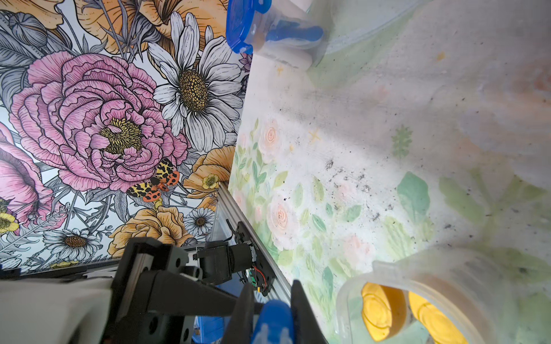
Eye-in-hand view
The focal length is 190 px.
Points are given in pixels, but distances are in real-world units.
The straight-line distance between the spot at pixel (385, 108) and the spot at pixel (349, 197) is 122 millimeters.
From the camera's viewpoint, the closer of the spot at pixel (44, 216) and the spot at pixel (228, 26) is the spot at pixel (228, 26).
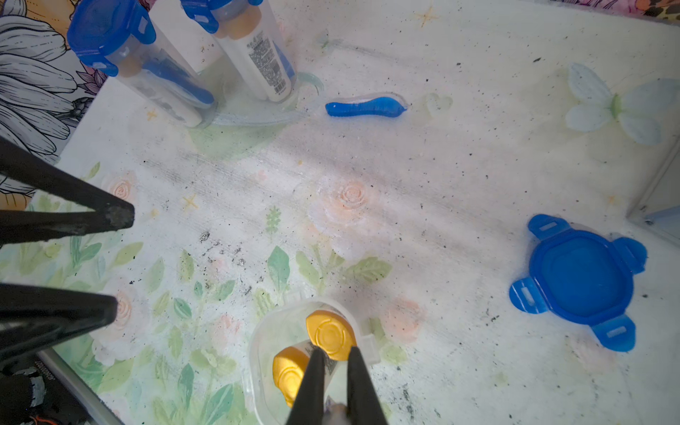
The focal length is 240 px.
The straight-line distance between the spot at pixel (127, 132) and the spot at pixel (567, 302) is 655 millimeters.
From the camera's viewpoint, the closer of the spot at pixel (425, 16) and the spot at pixel (567, 302) is the spot at pixel (567, 302).
